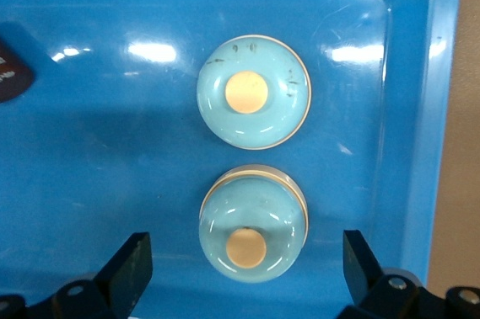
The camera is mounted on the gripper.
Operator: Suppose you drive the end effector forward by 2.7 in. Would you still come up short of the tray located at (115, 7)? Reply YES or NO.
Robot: NO
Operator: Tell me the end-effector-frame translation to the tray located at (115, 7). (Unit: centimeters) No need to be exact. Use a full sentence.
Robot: The gripper should go 8 cm left, 12 cm up and 5 cm forward.
